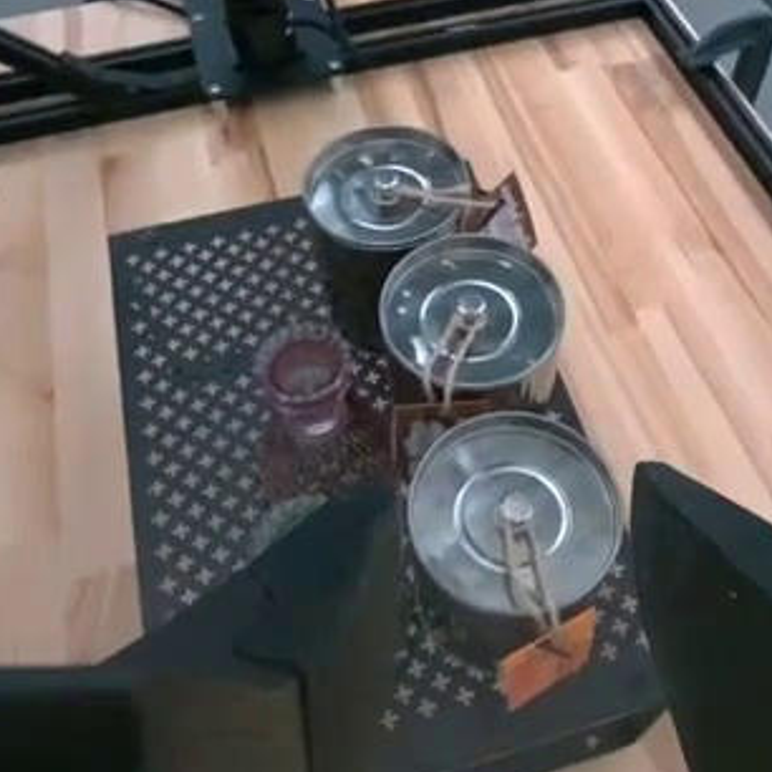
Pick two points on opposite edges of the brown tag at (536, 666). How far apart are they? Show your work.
Real size ~ 3.9 cm
Edge pixels: (502, 688), (594, 631)
Apparent size = sqrt((594 - 502)**2 + (688 - 631)**2) = 108 px
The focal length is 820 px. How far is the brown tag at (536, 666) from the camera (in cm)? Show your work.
Distance from the camera = focal length * real size / apparent size = 820 * 3.9 / 108 = 29.6 cm
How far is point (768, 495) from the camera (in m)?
0.530
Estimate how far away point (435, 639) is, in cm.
34.4
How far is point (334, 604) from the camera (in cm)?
6.8
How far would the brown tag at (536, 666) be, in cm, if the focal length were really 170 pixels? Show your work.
Distance from the camera = focal length * real size / apparent size = 170 * 3.9 / 108 = 6.1 cm
